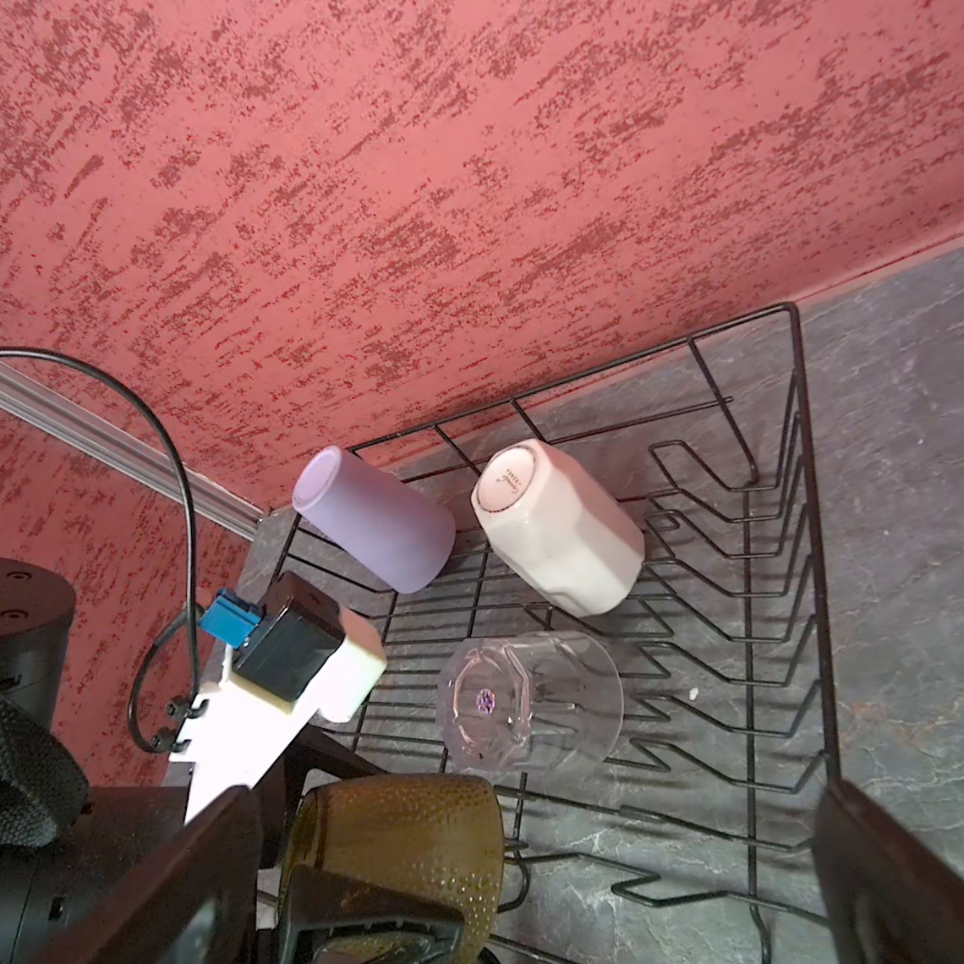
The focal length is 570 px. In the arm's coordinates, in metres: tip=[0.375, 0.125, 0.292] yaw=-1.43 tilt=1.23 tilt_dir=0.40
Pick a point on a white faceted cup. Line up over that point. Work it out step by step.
White faceted cup: pixel (555, 539)
Spot straight below the gripper: (863, 923)
Gap right in the picture ~ -0.088 m
Gap up in the picture ~ 0.176 m
Picture right, in the arm's axes = (cos(yaw), sin(yaw)) = (cos(-1.43), sin(-1.43)) = (0.140, -0.990)
Picture up, in the arm's axes = (-sin(yaw), cos(yaw)) = (0.990, 0.140)
Move = gap right * picture right + gap up * picture up = -0.088 * (0.140, -0.990) + 0.176 * (0.990, 0.140) = (0.162, 0.112) m
Goal = tip + move = (0.375, 0.125) + (0.162, 0.112) = (0.537, 0.237) m
Distance to move = sqrt(0.162**2 + 0.112**2) = 0.197 m
Lined up to begin with (within 0.02 m)? 0.197 >= 0.02, so no
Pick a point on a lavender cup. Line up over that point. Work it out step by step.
Lavender cup: pixel (375, 518)
Spot straight below the gripper: (863, 923)
Gap right in the picture ~ -0.261 m
Gap up in the picture ~ 0.265 m
Picture right, in the arm's axes = (cos(yaw), sin(yaw)) = (cos(-1.43), sin(-1.43)) = (0.140, -0.990)
Picture up, in the arm's axes = (-sin(yaw), cos(yaw)) = (0.990, 0.140)
Move = gap right * picture right + gap up * picture up = -0.261 * (0.140, -0.990) + 0.265 * (0.990, 0.140) = (0.226, 0.295) m
Goal = tip + move = (0.375, 0.125) + (0.226, 0.295) = (0.601, 0.420) m
Distance to move = sqrt(0.226**2 + 0.295**2) = 0.372 m
Lined up to begin with (within 0.02 m)? 0.372 >= 0.02, so no
